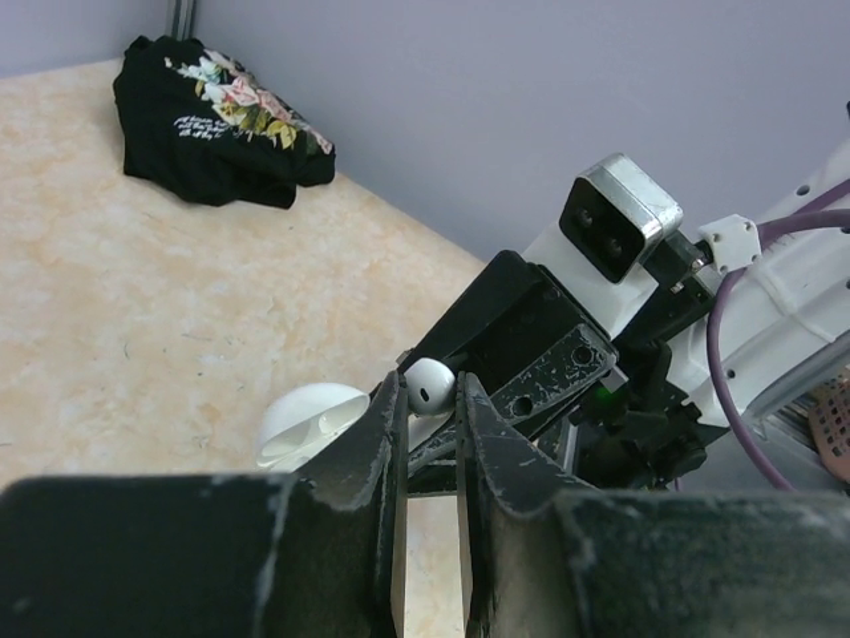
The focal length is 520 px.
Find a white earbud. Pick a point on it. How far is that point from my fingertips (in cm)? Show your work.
Where the fingertips would meet: at (435, 386), depth ~ 14.9 cm
White earbud: at (429, 378), depth ~ 14.1 cm
Forward = object depth - fingertip depth = 14.1 - 14.9 = -0.8 cm
Right of the fingertips ~ -0.2 cm
Down from the fingertips ~ -0.3 cm
Straight-line distance = sqrt(forward**2 + right**2 + down**2) = sqrt((-0.8)**2 + (-0.2)**2 + (-0.3)**2) = 0.9 cm
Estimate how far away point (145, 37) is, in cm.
69.7
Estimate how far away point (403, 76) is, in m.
0.693
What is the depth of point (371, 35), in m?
0.679
